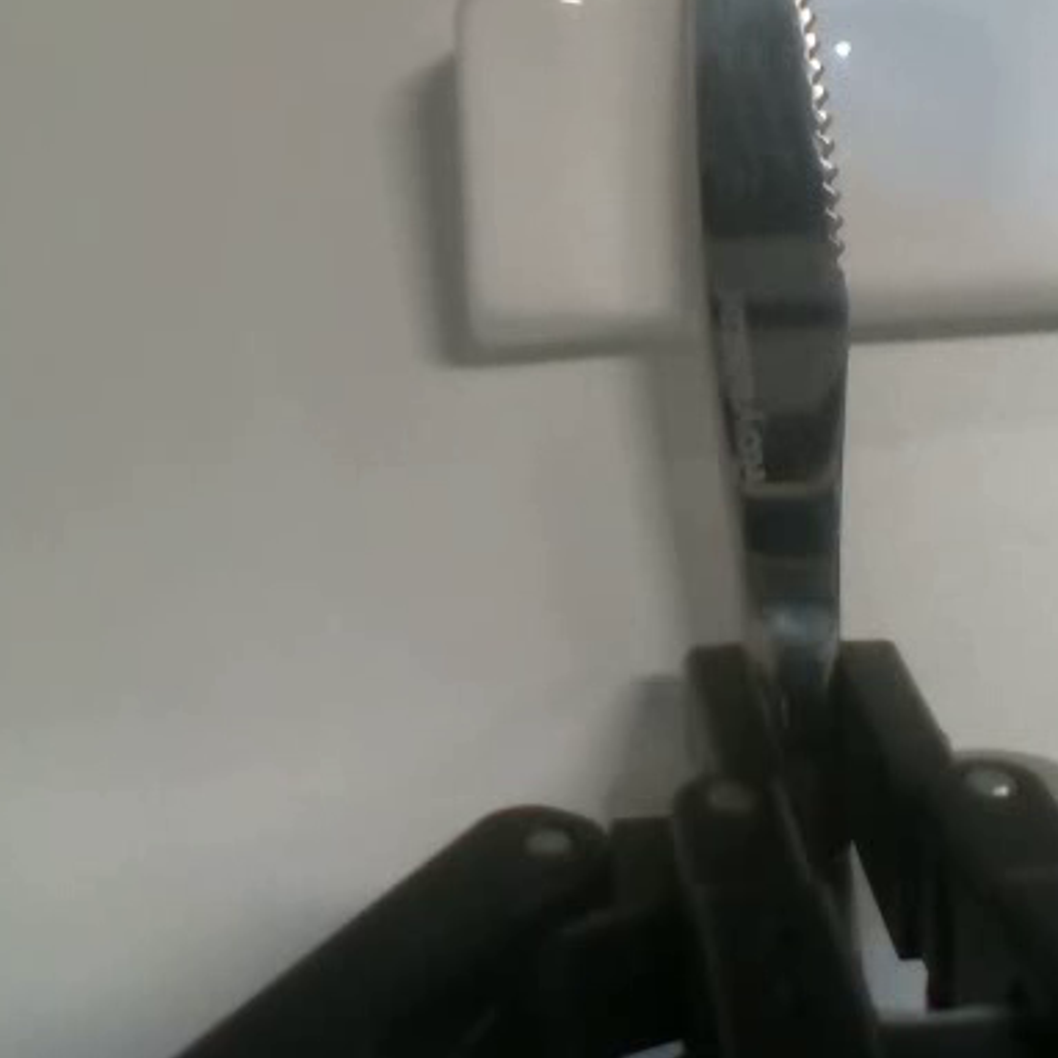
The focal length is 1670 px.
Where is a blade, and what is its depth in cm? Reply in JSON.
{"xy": [769, 222], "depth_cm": 16.7}
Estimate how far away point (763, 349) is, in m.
0.170
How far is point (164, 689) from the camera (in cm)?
22.3
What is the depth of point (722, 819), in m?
0.133
